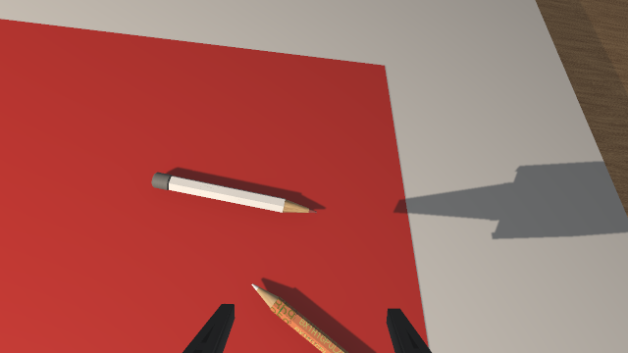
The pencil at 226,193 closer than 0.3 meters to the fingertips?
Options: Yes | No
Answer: Yes
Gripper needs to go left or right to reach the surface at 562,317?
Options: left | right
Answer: right
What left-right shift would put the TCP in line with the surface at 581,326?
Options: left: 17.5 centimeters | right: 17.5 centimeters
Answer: right: 17.5 centimeters
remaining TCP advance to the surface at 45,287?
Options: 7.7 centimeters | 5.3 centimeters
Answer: 5.3 centimeters
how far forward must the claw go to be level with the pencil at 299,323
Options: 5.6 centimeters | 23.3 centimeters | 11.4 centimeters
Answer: 5.6 centimeters
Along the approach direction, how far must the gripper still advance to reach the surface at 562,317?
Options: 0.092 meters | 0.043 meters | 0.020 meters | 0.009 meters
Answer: 0.092 meters
